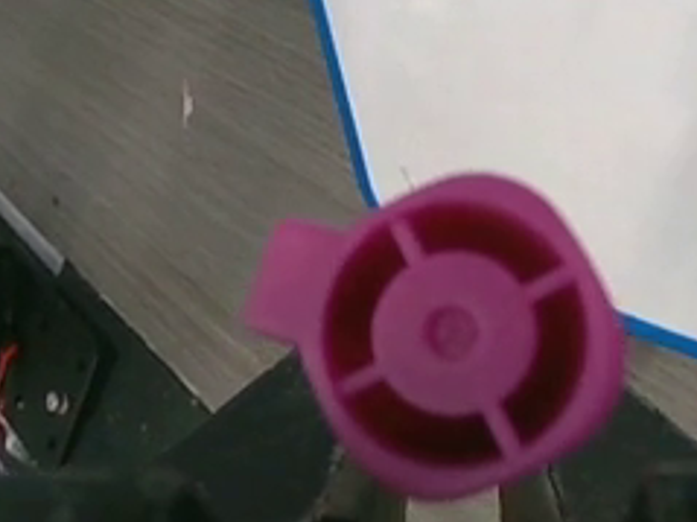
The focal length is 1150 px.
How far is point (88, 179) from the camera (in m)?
0.55
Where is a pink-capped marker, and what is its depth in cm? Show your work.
Position in the image: (450, 322)
Endpoints: (327, 416), (566, 229)
Apparent span = √((566 - 327)² + (416 - 229)²) = 303 px
Real span ≈ 1.7 cm
Depth = focal length × real span / apparent span = 1150 × 1.7 / 303 = 6.5 cm
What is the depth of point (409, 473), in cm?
6.4
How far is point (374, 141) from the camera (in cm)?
35.6
